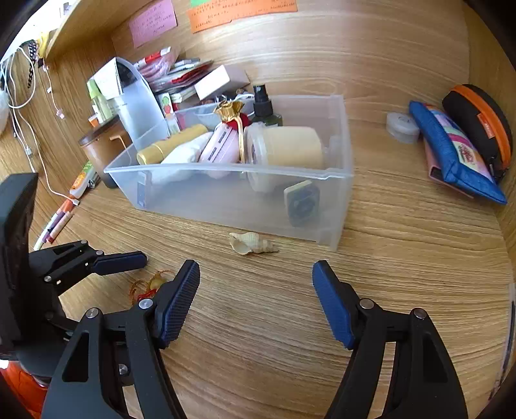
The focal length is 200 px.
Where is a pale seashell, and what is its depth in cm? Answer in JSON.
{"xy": [252, 244], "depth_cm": 15.9}
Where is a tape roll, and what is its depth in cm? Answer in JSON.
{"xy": [401, 127], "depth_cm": 22.5}
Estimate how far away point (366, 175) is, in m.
0.202
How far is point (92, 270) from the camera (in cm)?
12.2
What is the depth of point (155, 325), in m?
0.062
